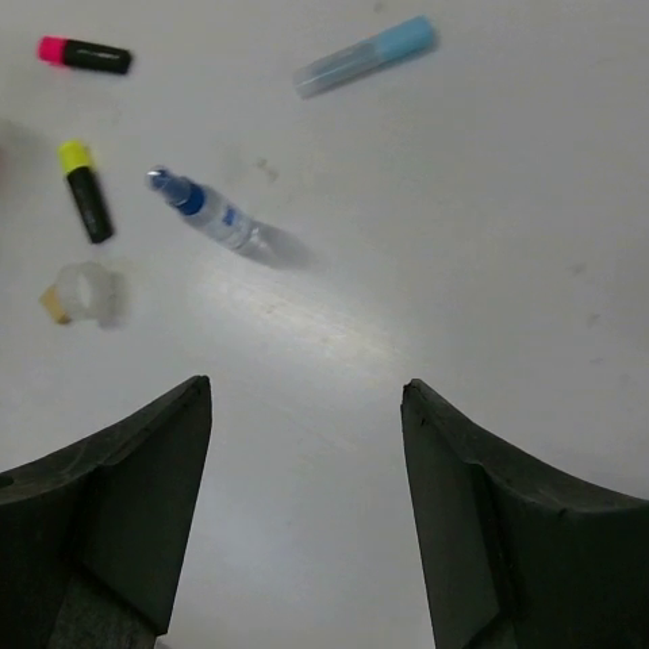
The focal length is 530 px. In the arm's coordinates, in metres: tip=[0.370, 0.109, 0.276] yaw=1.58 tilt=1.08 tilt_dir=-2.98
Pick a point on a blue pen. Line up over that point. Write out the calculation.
Blue pen: pixel (411, 37)
Going straight down, the gripper lands at: (413, 411)
Error right in the image: about 0.009 m
Error up in the image: about 0.294 m
Image right, in the arm's axes = (cos(yaw), sin(yaw)) = (cos(1.58), sin(1.58)) = (-0.009, 1.000)
Image up, in the arm's axes = (-sin(yaw), cos(yaw)) = (-1.000, -0.009)
Move = error right * image right + error up * image up = 0.009 * (-0.009, 1.000) + 0.294 * (-1.000, -0.009) = (-0.294, 0.006) m
Goal = tip + move = (0.370, 0.109) + (-0.294, 0.006) = (0.076, 0.115) m
Length of the move = sqrt((-0.294)^2 + 0.006^2) = 0.294 m
Lined up before the move (within 0.02 m)? 0.294 >= 0.02, so no
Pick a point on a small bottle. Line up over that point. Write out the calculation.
Small bottle: pixel (200, 206)
Going straight down, the gripper lands at: (413, 411)
Error right in the image: about -0.129 m
Error up in the image: about 0.134 m
Image right, in the arm's axes = (cos(yaw), sin(yaw)) = (cos(1.58), sin(1.58)) = (-0.009, 1.000)
Image up, in the arm's axes = (-sin(yaw), cos(yaw)) = (-1.000, -0.009)
Move = error right * image right + error up * image up = -0.129 * (-0.009, 1.000) + 0.134 * (-1.000, -0.009) = (-0.133, -0.130) m
Goal = tip + move = (0.370, 0.109) + (-0.133, -0.130) = (0.237, -0.021) m
Length of the move = sqrt((-0.133)^2 + (-0.130)^2) = 0.186 m
Lined up before the move (within 0.02 m)? 0.186 >= 0.02, so no
